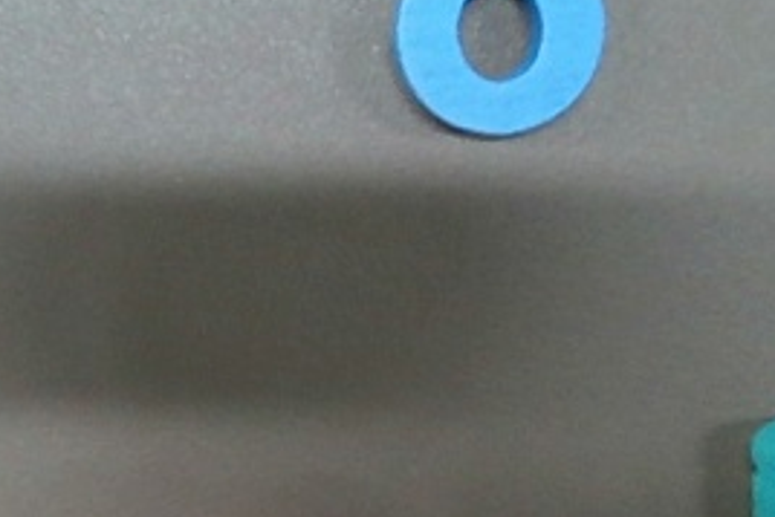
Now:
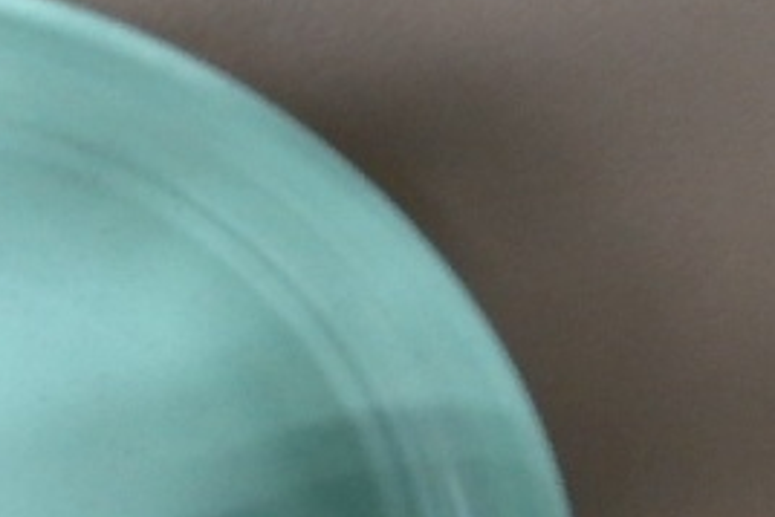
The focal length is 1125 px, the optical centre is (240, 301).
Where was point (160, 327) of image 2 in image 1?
out of view
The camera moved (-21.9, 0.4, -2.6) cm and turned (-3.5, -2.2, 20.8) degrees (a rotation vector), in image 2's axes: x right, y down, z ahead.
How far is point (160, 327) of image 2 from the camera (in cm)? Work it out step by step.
In image 1: out of view, so can't triangulate
Depth by eye ≈ 15.9 cm
